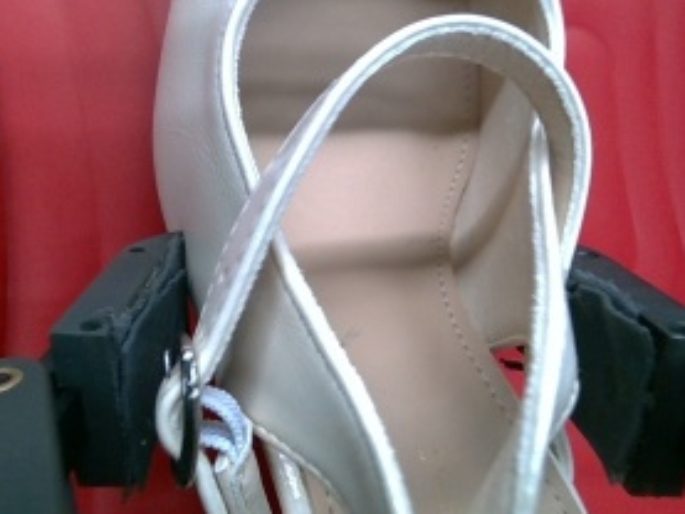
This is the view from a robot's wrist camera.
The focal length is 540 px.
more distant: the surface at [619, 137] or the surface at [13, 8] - The surface at [619, 137].
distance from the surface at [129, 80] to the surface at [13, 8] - 27 mm.
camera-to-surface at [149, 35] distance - 120 mm.
